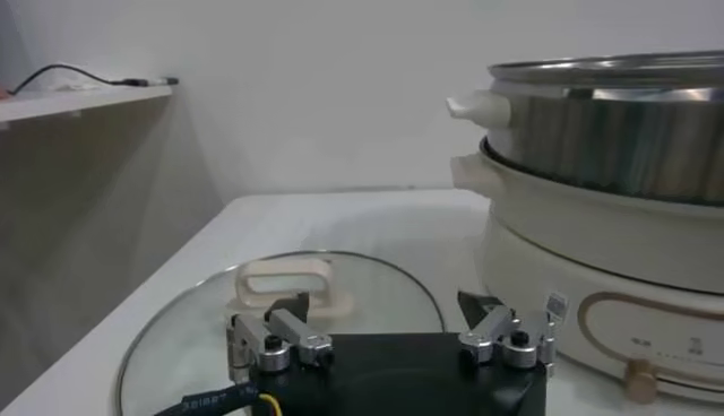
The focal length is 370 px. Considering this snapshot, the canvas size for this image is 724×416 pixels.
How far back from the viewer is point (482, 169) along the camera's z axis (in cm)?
32.8

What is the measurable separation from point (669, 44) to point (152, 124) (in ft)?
2.893

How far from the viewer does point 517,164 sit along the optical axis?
28.5 centimetres

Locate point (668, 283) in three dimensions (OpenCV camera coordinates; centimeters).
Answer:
(19.2, 4.5, 23.3)

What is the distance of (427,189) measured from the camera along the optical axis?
0.689 metres

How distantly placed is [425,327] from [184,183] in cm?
57.9

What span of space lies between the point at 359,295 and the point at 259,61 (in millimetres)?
451

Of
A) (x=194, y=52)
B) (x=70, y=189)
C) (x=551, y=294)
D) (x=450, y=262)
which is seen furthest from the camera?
(x=70, y=189)

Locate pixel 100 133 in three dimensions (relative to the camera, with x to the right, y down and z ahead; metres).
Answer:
(-0.499, -0.146, 0.692)

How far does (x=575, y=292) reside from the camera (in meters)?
0.269

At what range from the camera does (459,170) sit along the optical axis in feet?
1.152

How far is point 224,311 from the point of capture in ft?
1.252

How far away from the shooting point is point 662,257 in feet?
0.747

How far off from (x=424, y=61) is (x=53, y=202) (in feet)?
2.568

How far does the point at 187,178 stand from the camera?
717 mm

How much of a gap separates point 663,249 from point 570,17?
495mm

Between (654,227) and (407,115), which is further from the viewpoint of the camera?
(407,115)

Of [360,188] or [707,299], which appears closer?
[707,299]

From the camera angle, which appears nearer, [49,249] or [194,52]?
[194,52]

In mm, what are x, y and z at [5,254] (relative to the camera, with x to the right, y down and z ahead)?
(-785, 94, 803)

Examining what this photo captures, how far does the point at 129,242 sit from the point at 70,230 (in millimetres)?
125

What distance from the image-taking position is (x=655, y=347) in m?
0.242

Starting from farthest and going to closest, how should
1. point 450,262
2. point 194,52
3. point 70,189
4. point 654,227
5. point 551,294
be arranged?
point 70,189
point 194,52
point 450,262
point 551,294
point 654,227
